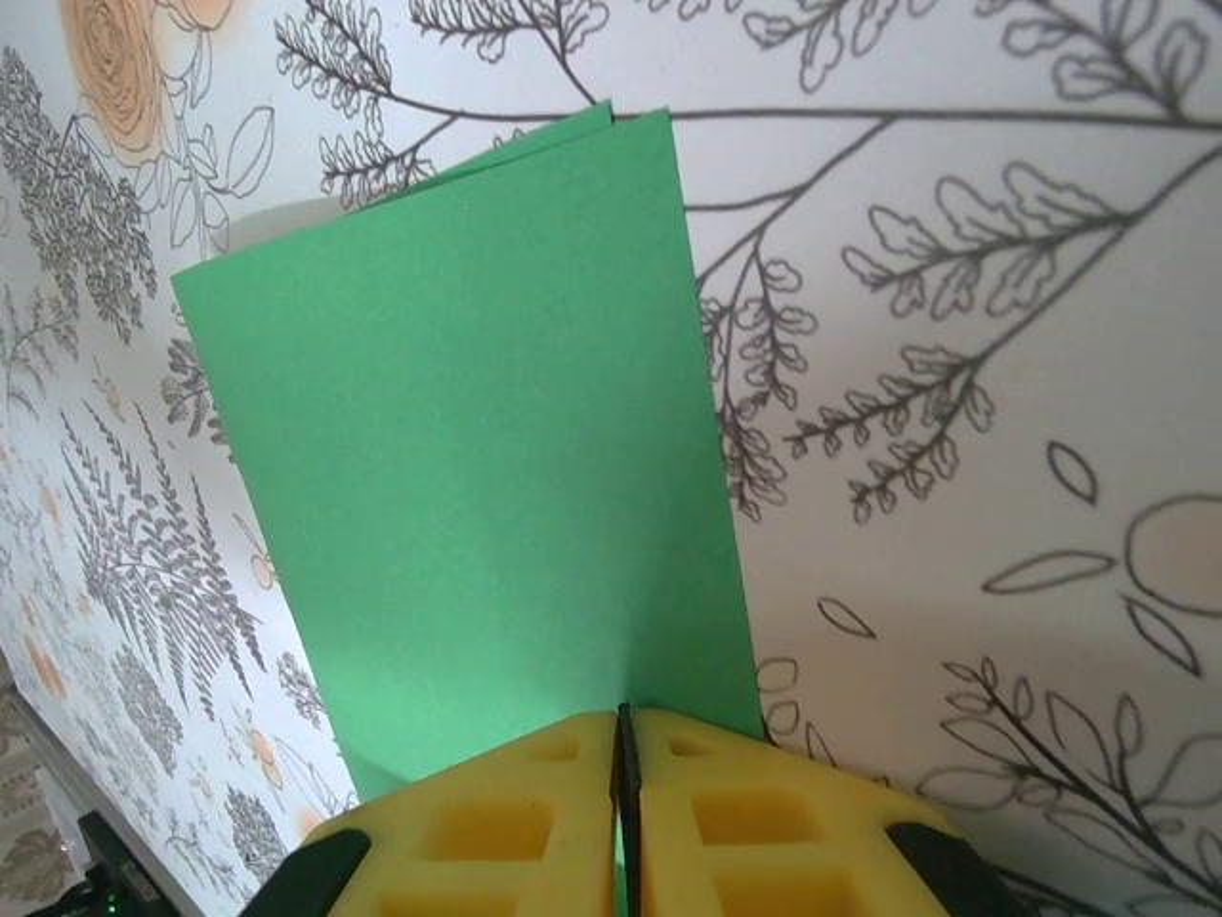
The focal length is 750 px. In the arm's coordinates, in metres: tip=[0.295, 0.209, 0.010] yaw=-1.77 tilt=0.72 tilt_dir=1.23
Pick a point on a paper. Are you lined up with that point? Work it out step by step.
Paper: pixel (480, 480)
Spot straight below the gripper: (631, 737)
Gap right in the picture ≈ -0.022 m
Gap up in the picture ≈ 0.031 m
Picture right, in the arm's axes = (cos(yaw), sin(yaw)) = (cos(-1.77), sin(-1.77)) = (-0.198, -0.980)
Picture up, in the arm's axes = (-sin(yaw), cos(yaw)) = (0.980, -0.198)
Move = gap right × picture right + gap up × picture up = -0.022 × (-0.198, -0.980) + 0.031 × (0.980, -0.198) = (0.035, 0.015) m
New position = tip + move = (0.295, 0.209) + (0.035, 0.015) = (0.330, 0.224) m
Length of the move = √(0.035² + 0.015²) = 0.038 m
Lined up (within 0.02 m)? 0.038 ≥ 0.02, so no
